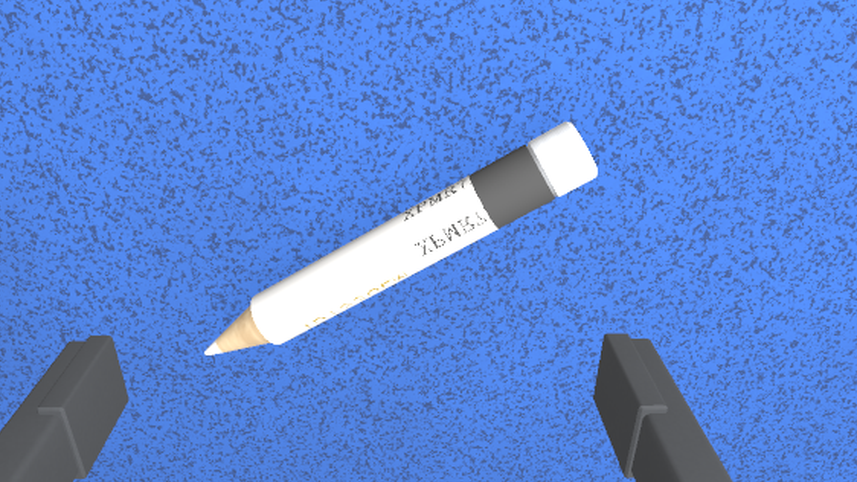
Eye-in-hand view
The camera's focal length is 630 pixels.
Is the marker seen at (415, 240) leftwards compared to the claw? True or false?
False

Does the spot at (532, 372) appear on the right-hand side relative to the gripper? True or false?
True

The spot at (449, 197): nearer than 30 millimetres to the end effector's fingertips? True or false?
False

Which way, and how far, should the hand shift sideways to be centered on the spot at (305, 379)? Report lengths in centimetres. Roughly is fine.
Just about 2 centimetres left.

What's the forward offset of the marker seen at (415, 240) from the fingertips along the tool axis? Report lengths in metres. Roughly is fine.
It's 0.04 metres.

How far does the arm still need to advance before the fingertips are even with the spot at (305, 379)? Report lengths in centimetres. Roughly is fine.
Still 5 centimetres.

